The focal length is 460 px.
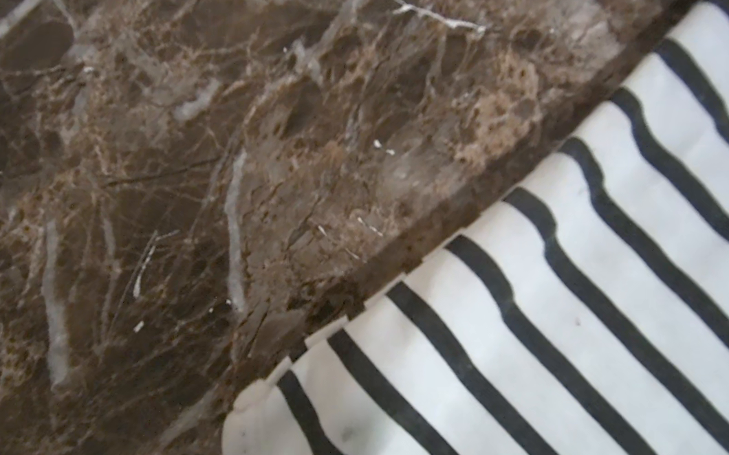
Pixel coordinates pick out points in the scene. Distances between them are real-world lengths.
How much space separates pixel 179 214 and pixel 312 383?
5.6cm

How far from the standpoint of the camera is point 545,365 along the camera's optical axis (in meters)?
0.126

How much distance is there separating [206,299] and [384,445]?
0.059 m

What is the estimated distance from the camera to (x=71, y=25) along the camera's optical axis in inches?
4.72

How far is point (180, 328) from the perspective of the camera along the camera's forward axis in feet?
0.396

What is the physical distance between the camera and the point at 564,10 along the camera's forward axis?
0.132 m

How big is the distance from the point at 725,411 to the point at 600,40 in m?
0.096

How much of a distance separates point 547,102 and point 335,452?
4.07 inches

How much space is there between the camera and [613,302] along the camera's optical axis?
0.130m

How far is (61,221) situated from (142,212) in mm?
23

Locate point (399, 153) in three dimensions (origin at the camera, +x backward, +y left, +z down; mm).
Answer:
(-127, -8, -19)

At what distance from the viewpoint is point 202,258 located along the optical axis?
0.122 m

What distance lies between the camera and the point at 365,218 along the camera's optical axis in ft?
0.413

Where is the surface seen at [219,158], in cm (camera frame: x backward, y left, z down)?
(-12.3, 4.0, -1.8)

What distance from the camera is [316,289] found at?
4.89 inches

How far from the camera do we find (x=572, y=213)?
12.8 cm

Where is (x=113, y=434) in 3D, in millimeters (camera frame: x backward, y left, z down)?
(-118, 69, 53)
